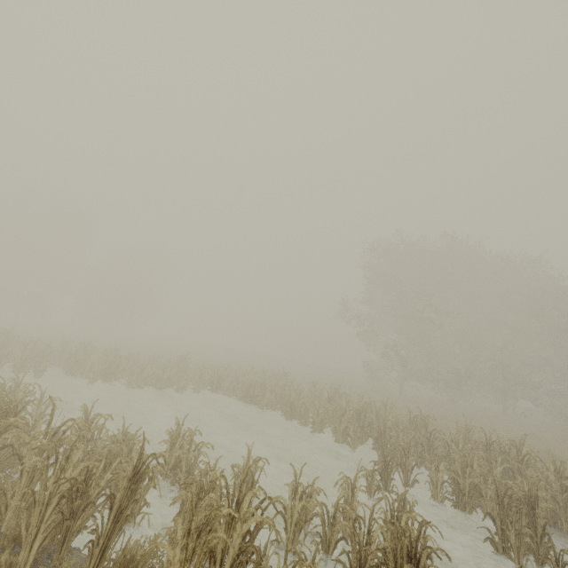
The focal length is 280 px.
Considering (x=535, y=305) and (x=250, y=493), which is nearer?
(x=250, y=493)

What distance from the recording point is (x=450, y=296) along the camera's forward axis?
30297mm

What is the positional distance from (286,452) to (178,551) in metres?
9.77

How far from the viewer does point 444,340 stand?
27953 millimetres

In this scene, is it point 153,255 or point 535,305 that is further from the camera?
point 153,255

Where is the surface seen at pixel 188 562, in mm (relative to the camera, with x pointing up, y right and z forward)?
(-3104, -1064, 3168)

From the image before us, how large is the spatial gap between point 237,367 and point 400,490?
24.1 meters

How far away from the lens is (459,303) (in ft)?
101

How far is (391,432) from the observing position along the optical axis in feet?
36.6

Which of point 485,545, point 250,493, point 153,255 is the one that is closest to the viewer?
point 250,493

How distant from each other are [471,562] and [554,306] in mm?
26286

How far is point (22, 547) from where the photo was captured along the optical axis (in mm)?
3982

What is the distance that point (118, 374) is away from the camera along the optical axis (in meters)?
17.2

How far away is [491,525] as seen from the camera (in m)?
8.10

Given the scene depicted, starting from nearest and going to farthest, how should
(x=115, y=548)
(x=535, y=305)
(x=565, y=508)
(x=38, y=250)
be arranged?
(x=115, y=548), (x=565, y=508), (x=535, y=305), (x=38, y=250)

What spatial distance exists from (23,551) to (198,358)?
94.4ft

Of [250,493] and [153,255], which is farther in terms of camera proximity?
[153,255]

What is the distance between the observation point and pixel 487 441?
10.6 metres
